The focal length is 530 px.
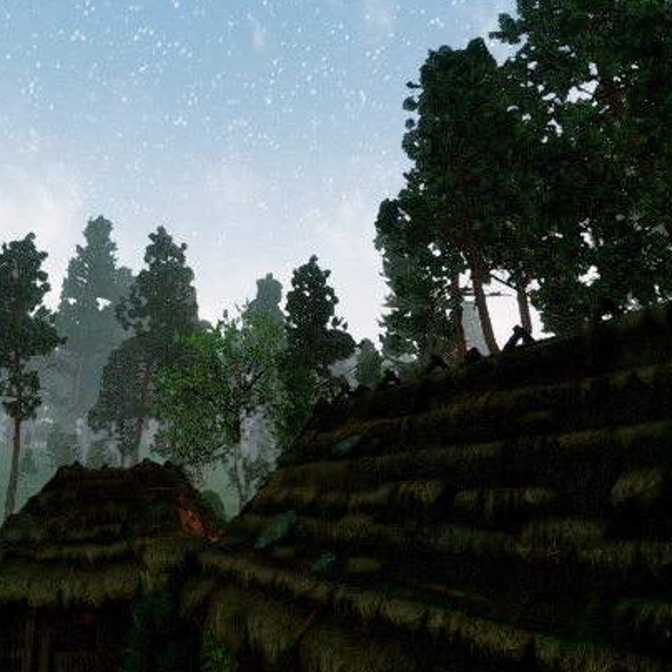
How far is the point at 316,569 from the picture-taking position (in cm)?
919

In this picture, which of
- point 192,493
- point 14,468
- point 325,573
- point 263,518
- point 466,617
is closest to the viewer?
point 466,617

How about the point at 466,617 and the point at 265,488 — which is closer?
the point at 466,617

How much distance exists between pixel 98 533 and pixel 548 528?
12.1 m

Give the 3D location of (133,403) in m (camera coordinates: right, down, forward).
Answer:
(-29.19, 9.52, 74.50)

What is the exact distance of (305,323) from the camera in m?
52.7

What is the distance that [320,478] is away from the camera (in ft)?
39.8

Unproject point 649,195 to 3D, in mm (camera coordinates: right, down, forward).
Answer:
(16758, -7805, 30705)

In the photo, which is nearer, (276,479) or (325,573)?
(325,573)

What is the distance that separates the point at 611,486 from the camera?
655 centimetres

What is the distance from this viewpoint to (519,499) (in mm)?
7128

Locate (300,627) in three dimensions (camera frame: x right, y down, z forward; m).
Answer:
(-0.58, 4.21, 8.22)

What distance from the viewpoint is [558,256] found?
33.9 meters

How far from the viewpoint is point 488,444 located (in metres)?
8.49

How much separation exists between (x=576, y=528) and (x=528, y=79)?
4970cm

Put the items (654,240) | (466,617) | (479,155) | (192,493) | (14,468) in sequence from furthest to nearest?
(14,468) → (479,155) → (654,240) → (192,493) → (466,617)

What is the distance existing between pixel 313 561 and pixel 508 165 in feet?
120

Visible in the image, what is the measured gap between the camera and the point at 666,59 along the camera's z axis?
3053 cm

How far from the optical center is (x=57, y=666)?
43.6 feet

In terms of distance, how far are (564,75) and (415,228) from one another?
21975 millimetres

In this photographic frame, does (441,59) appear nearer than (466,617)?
No

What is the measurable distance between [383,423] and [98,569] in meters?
8.24

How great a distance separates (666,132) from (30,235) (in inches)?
2710
